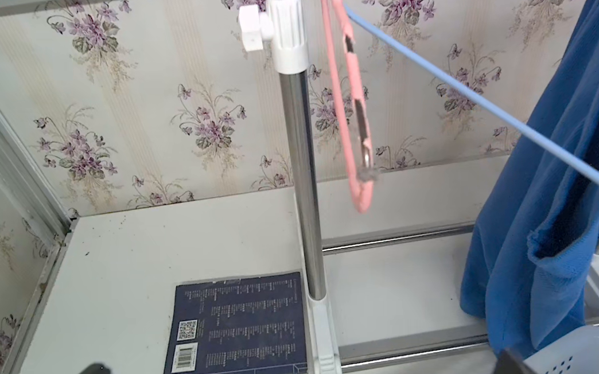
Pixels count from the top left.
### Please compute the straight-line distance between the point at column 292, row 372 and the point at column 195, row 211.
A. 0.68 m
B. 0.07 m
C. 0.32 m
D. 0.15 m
C.

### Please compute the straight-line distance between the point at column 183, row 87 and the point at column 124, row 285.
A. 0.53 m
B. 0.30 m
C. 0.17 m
B.

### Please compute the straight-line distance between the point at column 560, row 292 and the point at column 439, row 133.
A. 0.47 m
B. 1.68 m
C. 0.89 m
A.

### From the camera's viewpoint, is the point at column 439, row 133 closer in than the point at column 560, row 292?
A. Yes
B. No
B.

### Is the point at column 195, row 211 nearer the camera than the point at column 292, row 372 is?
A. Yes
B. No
B.

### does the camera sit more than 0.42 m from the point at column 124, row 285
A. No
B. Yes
B.

